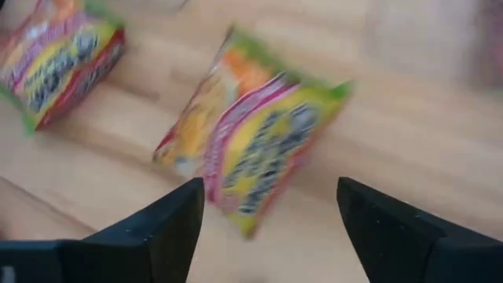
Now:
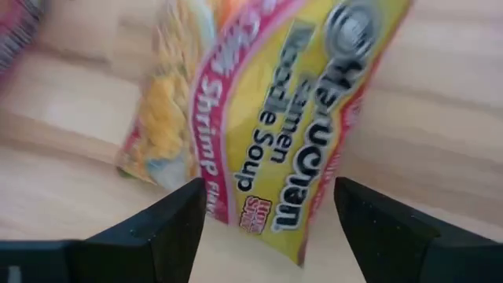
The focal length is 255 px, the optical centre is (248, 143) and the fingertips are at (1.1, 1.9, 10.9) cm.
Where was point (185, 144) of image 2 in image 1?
[200, 153]
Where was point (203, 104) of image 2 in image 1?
[216, 135]
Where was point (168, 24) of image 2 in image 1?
[206, 87]
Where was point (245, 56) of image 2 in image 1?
[246, 117]
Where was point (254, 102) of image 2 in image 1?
[244, 141]
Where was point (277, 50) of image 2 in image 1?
[262, 119]
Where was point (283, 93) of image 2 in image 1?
[261, 141]
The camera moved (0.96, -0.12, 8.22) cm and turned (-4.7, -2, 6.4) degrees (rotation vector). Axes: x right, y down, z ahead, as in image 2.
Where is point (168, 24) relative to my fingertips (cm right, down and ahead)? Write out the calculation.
Match in image 1: (206, 87)
Lens distortion: small
Corrected for the turn = (206, 87) rotated by (4.7, 2, -6.4) degrees = (207, 70)
Parallax in y = 70 - 24 = 46 px
Pixels from centre = 70 - 143 = -73 px
Depth = (focal length * move down - pixels from centre * move ahead) / parallax = (255 * (-0.12) - (-73) * 8.22) / 46 = (-30.6 - (-600.06)) / 46 = 569.46 / 46 = 12.4 cm
Right of the camera = (x - centre x) * depth / focal length = (168 - 248) * 12.4 / 255 = -3.9 cm
Down from the camera = (y - centre y) * depth / focal length = (24 - 143) * 12.4 / 255 = -5.8 cm
Offset = (right, down, depth) - fingertips = (-3.9, -5.8, 12.4) - (1.1, 1.9, 10.9) = (-5.0, -7.7, 1.5) cm
Would the fingertips close on that exact spot? no
